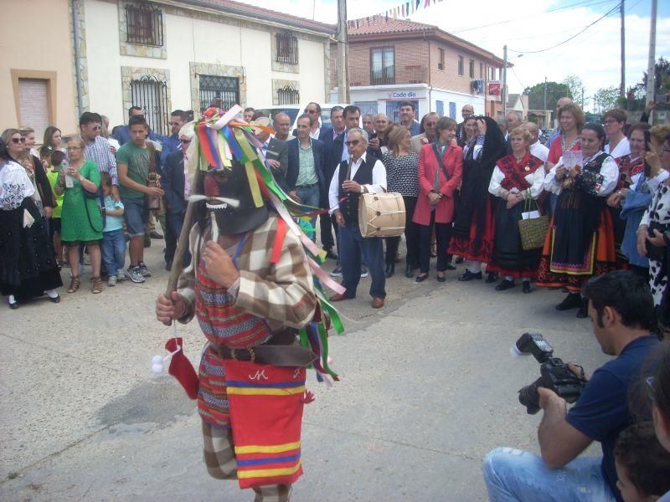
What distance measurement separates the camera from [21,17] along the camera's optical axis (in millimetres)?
14727

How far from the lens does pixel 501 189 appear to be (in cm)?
703

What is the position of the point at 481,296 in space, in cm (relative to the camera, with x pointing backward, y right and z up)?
(-700, 155, -49)

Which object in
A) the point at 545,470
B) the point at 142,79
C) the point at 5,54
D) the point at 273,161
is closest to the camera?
the point at 545,470

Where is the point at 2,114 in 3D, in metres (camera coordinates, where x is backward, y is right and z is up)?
(-14.55, -7.36, 3.03)

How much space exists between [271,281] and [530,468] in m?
1.18

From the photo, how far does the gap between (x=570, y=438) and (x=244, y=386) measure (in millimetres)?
1193

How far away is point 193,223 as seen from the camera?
280 cm

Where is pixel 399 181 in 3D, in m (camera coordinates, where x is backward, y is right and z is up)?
(-7.80, 0.77, 0.83)

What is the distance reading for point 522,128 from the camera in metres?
7.00

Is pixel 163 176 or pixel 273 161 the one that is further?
pixel 163 176

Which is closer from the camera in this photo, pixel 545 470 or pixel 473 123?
pixel 545 470

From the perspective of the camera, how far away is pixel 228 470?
2.72m

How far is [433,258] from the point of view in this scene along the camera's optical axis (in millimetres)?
9000

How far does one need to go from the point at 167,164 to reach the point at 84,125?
1.00m

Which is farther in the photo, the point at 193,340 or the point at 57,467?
the point at 193,340

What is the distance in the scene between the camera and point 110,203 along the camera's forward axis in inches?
295

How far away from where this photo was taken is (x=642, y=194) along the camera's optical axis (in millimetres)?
5547

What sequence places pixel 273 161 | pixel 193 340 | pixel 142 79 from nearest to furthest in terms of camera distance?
pixel 273 161, pixel 193 340, pixel 142 79

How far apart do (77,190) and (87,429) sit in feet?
12.4

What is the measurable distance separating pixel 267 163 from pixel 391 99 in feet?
114

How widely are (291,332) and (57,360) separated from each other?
3.40 m

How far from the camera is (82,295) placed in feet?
23.7
